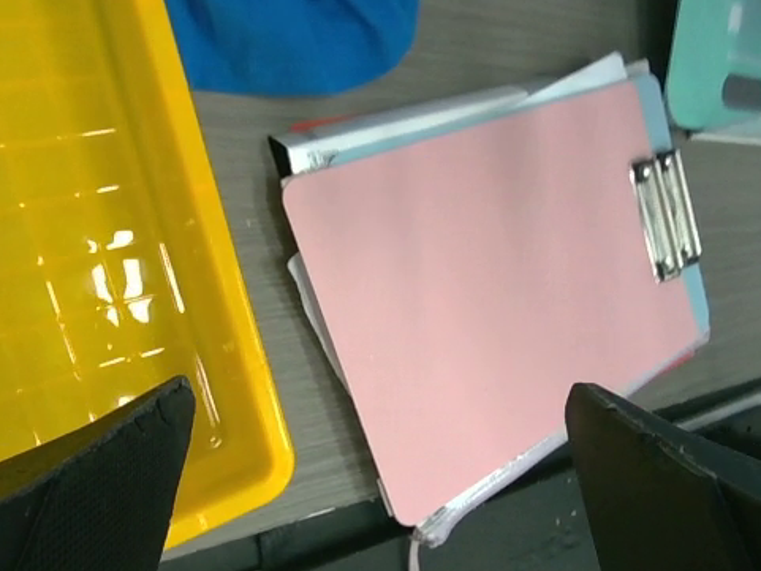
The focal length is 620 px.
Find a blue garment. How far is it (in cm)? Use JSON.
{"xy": [280, 10], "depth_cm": 31.5}
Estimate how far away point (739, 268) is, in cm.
61.6
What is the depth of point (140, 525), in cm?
11.3
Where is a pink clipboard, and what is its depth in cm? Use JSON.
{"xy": [478, 255], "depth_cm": 40.7}
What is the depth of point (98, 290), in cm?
30.5
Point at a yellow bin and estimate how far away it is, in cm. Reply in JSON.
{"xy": [67, 274], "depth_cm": 29.7}
